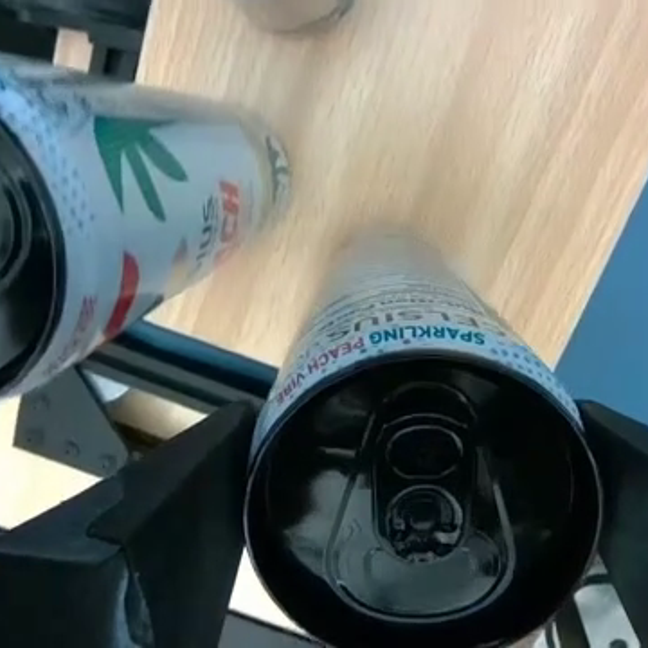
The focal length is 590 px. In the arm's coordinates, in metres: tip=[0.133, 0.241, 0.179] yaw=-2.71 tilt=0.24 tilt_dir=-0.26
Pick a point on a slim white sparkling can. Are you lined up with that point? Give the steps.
Slim white sparkling can: pixel (425, 486)
Spot straight below the gripper: (413, 432)
Offset right in the image ~ 0.004 m
Offset up in the image ~ 0.001 m
Image right, in the arm's axes = (cos(yaw), sin(yaw)) = (cos(-2.71), sin(-2.71)) = (-0.908, -0.418)
Image up, in the arm's axes = (-sin(yaw), cos(yaw)) = (0.418, -0.908)
Move = offset right * image right + offset up * image up = 0.004 * (-0.908, -0.418) + 0.001 * (0.418, -0.908) = (-0.003, -0.003) m
Target = tip + move = (0.133, 0.241) + (-0.003, -0.003) = (0.130, 0.238) m
Length of the move = sqrt((-0.003)**2 + (-0.003)**2) = 0.004 m
Lined up (within 0.02 m)? 0.004 < 0.02, so yes
